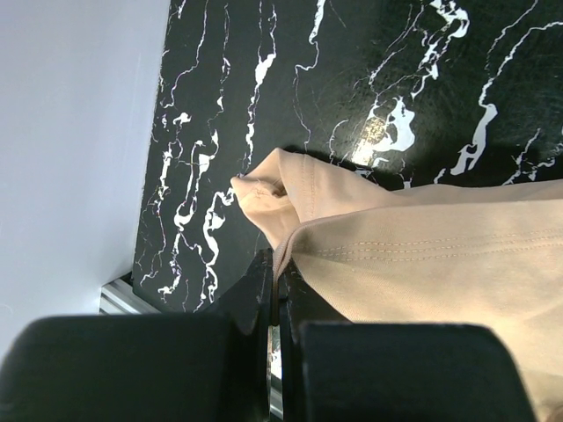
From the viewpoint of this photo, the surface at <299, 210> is 28.9 centimetres away.
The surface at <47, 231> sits 35.3 centimetres from the camera.
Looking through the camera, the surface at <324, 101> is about 27.8 centimetres away.
